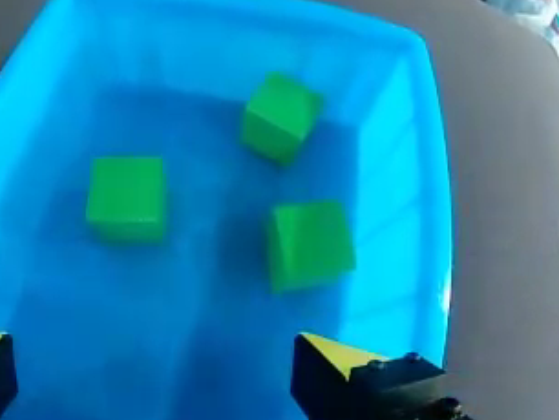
What is the distance between the camera and the spot at pixel (238, 44)? Use centimeters. Tell me briefly.
The distance between the lens and the spot at pixel (238, 44) is 16.6 centimetres.
I'm wondering how far the spot at pixel (410, 110) is from the spot at pixel (238, 44). Use centimeters. Tell me briefly.
Going straight from the spot at pixel (238, 44) to the spot at pixel (410, 110) covers 8.2 centimetres.
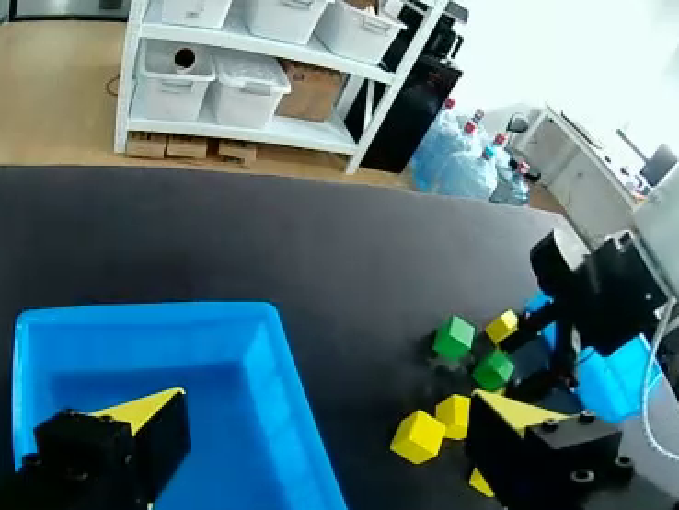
What is the distance between the camera and the spot at pixel (571, 398)? Use centimeters. Tell me briefly.
The distance between the lens and the spot at pixel (571, 398) is 42.0 centimetres.
I'm wondering how far the spot at pixel (571, 398) is from the spot at pixel (113, 341). Use centimeters. Tell me briefly.
Going straight from the spot at pixel (113, 341) to the spot at pixel (571, 398) covers 51.4 centimetres.
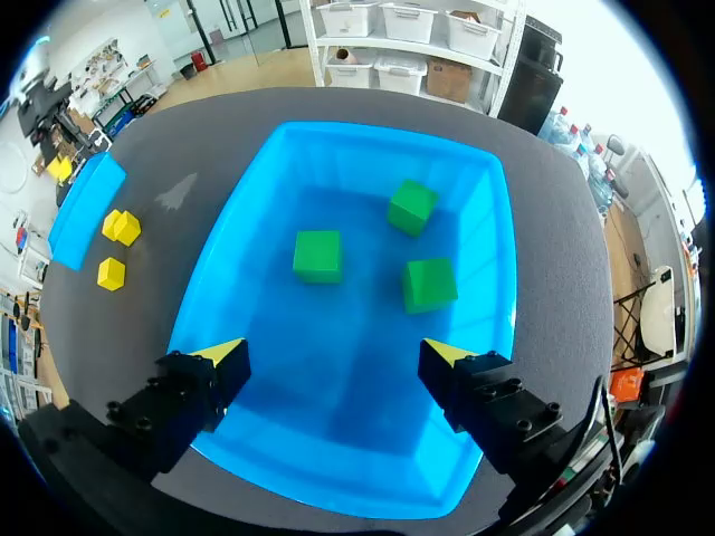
What is the distance between the camera and the spot at pixel (174, 337)? Use centimeters. Tell me briefly.
The distance between the lens and the spot at pixel (174, 337) is 10.5 centimetres.
I'm wondering how far the spot at pixel (257, 446) is from the spot at pixel (305, 251). Use centimeters. Tell me briefly.
Going straight from the spot at pixel (305, 251) to the spot at pixel (257, 446) covers 15.6 centimetres.
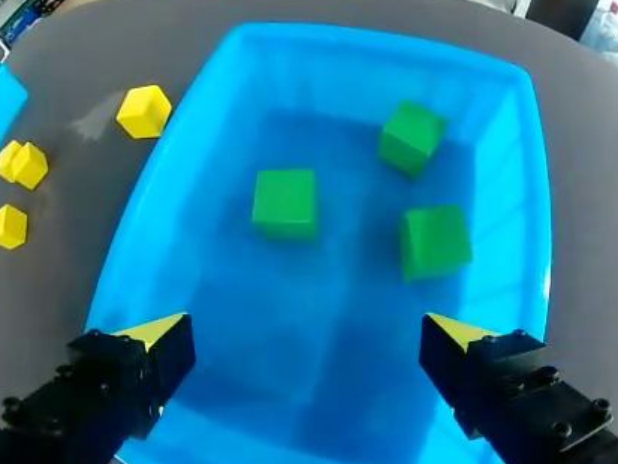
What is the distance between the camera and the spot at pixel (171, 367)? Use centimeters. Tell me briefly.
The distance between the lens and the spot at pixel (171, 367) is 8.7 centimetres.
I'm wondering how far the spot at pixel (147, 114) is from the spot at pixel (171, 367). Use centimeters. Tell me briefly.
Going straight from the spot at pixel (171, 367) to the spot at pixel (147, 114) covers 19.1 centimetres.
